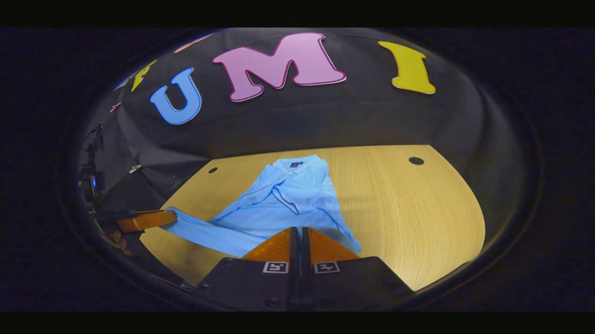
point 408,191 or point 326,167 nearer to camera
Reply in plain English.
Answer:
Between point 408,191 and point 326,167, the one that comes first in depth is point 408,191.
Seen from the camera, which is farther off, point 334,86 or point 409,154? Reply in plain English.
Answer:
Between point 334,86 and point 409,154, the greater distance from the camera belongs to point 409,154.
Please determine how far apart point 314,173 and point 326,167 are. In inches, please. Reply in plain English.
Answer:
The estimated distance from point 326,167 to point 314,173 is 2.0 inches.
